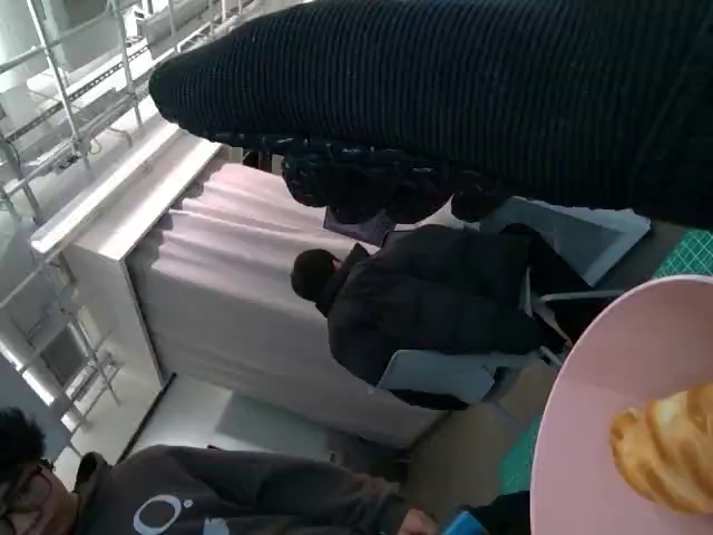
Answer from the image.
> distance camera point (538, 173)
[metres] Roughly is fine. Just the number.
0.07
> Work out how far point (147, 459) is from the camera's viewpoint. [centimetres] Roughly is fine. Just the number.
80
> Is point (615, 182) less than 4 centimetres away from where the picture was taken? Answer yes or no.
no
